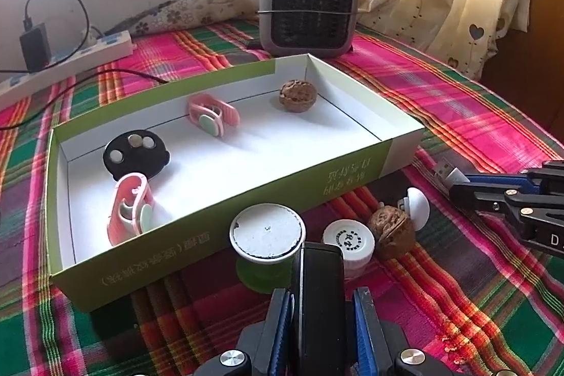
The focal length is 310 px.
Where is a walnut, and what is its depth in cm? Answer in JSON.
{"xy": [298, 95], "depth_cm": 24.4}
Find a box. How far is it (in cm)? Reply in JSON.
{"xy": [193, 191], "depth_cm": 18.6}
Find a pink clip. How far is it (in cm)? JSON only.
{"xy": [131, 212], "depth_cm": 15.3}
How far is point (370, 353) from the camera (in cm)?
8.1
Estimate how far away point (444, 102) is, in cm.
32.8
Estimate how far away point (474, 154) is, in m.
0.261
